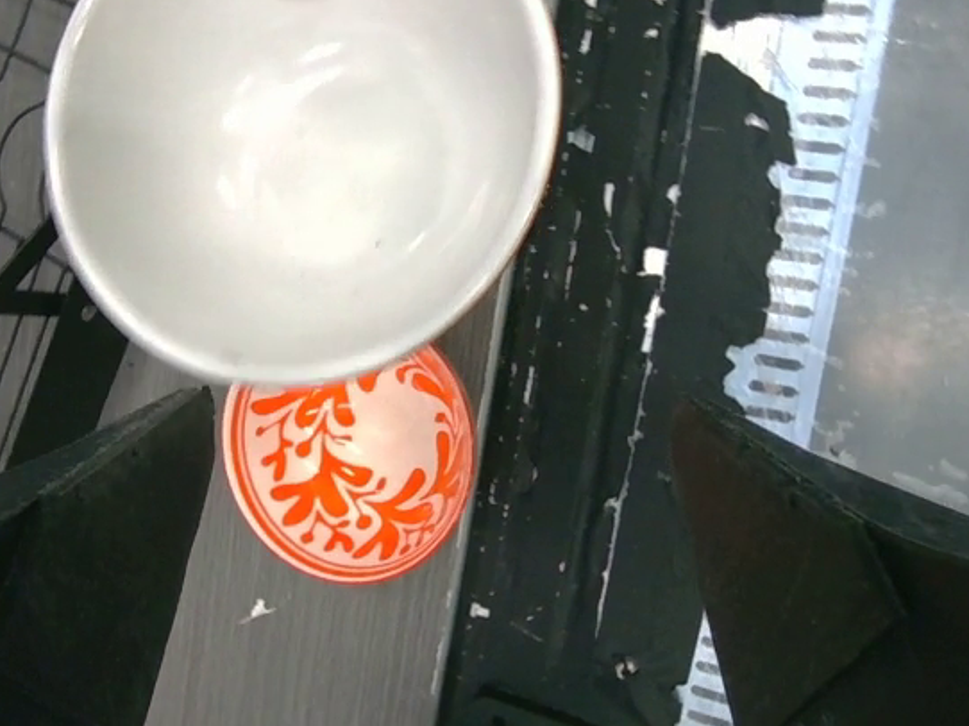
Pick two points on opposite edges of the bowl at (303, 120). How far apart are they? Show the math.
Physical size: about 11.5 cm
Edges: (45, 134), (556, 134)
Size in the image = 556 - 45 = 511 px
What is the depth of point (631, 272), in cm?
33.5
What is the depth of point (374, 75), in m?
0.204
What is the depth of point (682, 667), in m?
0.325
